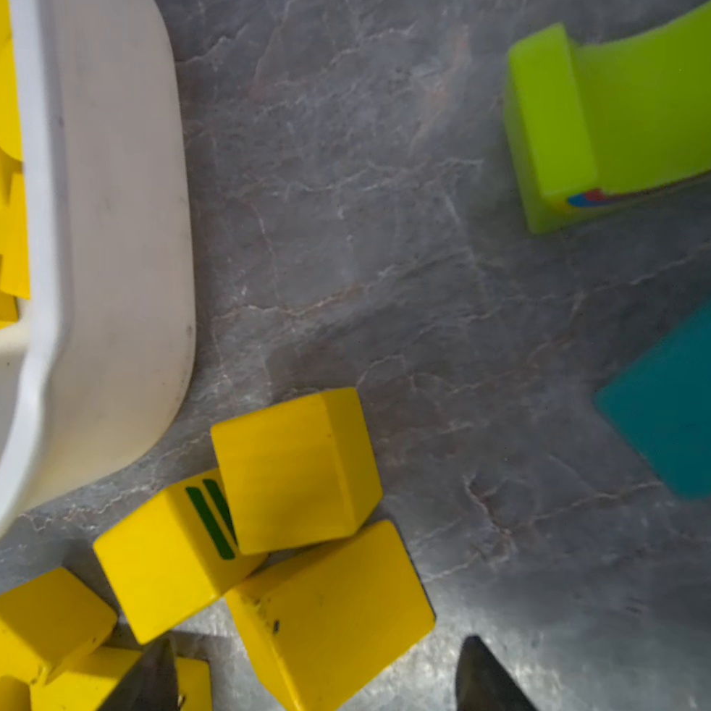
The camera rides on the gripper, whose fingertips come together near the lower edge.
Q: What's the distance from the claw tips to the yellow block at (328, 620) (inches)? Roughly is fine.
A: The gap from the gripper tips to the yellow block at (328, 620) is around 1 inch.
